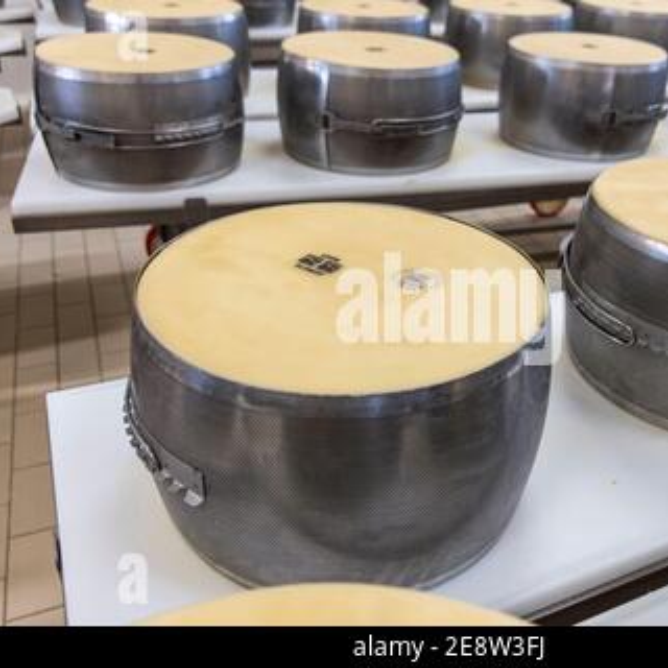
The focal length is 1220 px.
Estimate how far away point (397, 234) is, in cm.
165.8
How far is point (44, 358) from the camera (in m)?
3.310
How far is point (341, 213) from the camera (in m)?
1.717
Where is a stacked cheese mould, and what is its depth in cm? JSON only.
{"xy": [339, 393], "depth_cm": 131.5}
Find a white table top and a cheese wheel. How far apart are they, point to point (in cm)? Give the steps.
White table top: at (318, 182), depth ≈ 245.7 cm
Cheese wheel: at (349, 293), depth ≈ 149.6 cm
Offset in the image plane ≈ 29.2 cm
Depth offset = 245.7 − 149.6 = 96.1 cm
Distance = √(offset in the image plane² + depth offset²) = √(29.2² + 96.1²) = 100.4 cm
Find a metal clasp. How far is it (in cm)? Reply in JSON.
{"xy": [163, 460], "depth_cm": 140.9}
